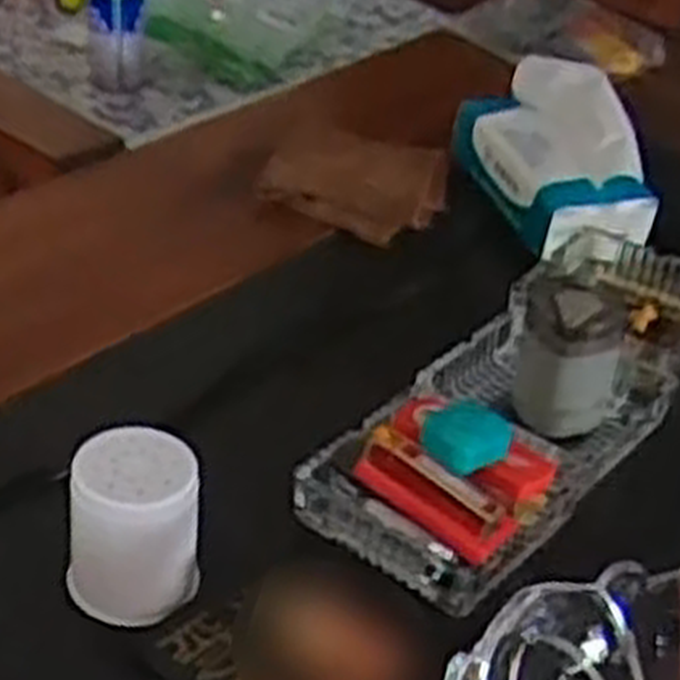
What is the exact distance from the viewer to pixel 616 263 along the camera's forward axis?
95.9cm

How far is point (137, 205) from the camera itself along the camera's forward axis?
922mm

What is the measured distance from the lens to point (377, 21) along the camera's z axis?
164.9 centimetres

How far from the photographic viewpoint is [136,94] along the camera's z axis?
57.68 inches

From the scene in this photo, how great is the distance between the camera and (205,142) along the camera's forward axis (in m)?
1.011

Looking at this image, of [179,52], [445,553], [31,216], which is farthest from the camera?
[179,52]

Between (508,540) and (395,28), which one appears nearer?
(508,540)

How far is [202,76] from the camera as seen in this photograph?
4.863ft

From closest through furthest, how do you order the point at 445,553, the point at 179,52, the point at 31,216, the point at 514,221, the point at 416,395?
the point at 445,553 → the point at 416,395 → the point at 31,216 → the point at 514,221 → the point at 179,52

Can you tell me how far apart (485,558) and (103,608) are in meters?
0.197

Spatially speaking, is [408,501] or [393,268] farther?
[393,268]

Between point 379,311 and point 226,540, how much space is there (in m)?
0.205

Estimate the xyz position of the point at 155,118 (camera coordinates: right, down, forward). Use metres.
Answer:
(-0.203, -0.242, 1.436)

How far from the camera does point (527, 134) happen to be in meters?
0.995

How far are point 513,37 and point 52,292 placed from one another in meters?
0.556

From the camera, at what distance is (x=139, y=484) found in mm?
620

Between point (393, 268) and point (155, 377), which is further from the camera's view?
point (393, 268)

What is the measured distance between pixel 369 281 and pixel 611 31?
19.04 inches

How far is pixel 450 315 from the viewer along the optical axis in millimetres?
869

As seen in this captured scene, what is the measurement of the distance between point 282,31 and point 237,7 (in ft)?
0.211

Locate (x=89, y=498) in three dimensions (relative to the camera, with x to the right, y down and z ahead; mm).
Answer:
(-121, 77, 616)

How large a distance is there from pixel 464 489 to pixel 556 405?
12.3cm

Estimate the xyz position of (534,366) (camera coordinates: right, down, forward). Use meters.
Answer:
(0.113, 0.016, 0.767)
